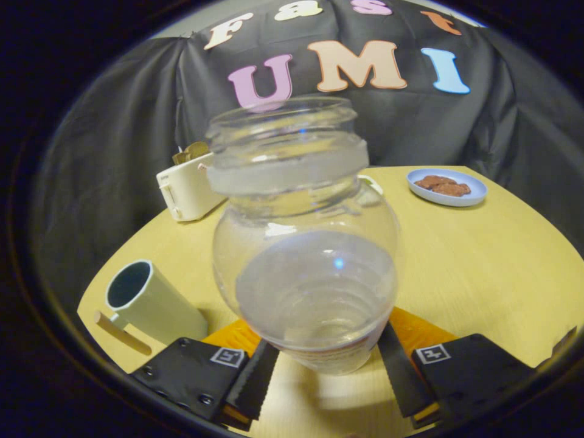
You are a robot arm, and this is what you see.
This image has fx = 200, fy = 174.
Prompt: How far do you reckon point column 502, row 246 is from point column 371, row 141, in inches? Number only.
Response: 24.4

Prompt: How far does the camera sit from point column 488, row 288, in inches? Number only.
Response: 5.2

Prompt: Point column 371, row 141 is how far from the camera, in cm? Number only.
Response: 65.4

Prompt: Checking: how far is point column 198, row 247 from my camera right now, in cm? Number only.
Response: 35.8

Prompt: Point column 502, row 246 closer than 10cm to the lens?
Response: No

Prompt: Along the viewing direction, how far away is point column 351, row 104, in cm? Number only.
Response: 60.0

